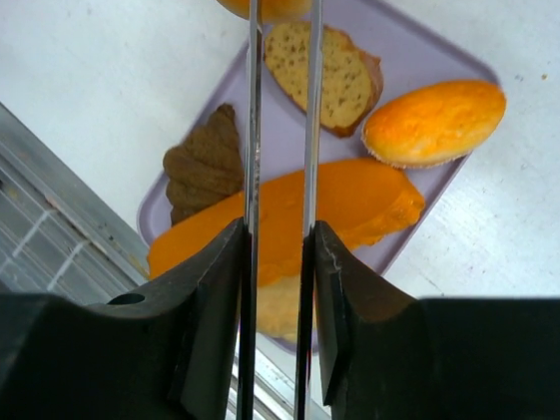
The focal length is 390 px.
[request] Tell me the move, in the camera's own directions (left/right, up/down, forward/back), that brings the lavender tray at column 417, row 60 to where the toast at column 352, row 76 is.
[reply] Left 2.3 in, down 0.7 in, back 0.5 in
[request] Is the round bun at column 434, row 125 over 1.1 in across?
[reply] Yes
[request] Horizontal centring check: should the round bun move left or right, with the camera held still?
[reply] Left
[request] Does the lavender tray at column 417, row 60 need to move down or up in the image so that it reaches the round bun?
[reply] Down
